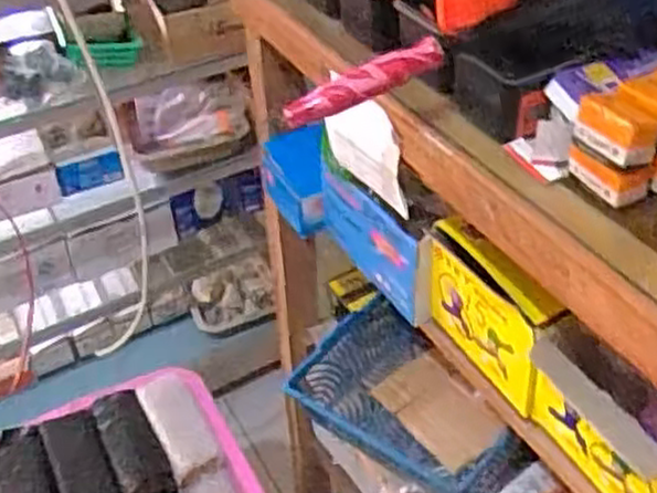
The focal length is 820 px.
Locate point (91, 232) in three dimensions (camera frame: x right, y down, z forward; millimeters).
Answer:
(-439, -30, 1565)

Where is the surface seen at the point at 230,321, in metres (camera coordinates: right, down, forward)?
(-0.205, 0.155, 1.790)

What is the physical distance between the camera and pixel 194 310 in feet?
5.899

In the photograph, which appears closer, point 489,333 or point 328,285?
point 489,333

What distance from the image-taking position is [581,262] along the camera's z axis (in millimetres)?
518

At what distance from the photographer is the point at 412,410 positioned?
3.488 feet

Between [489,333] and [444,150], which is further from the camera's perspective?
[489,333]

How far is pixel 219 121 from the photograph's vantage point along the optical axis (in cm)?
145.8

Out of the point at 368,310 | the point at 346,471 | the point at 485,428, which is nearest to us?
the point at 485,428

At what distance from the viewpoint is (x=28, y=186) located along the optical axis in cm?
147.1

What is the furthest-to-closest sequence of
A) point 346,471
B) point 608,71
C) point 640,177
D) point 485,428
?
point 346,471 > point 485,428 > point 608,71 > point 640,177

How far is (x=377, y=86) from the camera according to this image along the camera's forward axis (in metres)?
0.567

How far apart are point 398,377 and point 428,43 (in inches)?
23.31

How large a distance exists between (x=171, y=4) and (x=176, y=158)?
27.2 centimetres

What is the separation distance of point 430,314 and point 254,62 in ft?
2.465

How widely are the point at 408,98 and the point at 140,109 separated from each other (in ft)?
3.317

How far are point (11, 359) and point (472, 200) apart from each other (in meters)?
1.302

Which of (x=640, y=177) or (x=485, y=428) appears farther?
(x=485, y=428)

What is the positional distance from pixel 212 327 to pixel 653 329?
138.5 centimetres

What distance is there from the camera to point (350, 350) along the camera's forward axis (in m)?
1.120

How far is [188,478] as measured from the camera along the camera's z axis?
111.5 centimetres

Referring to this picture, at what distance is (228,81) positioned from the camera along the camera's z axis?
4.891 ft

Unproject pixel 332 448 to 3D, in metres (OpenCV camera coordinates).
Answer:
(0.011, 0.314, 1.323)
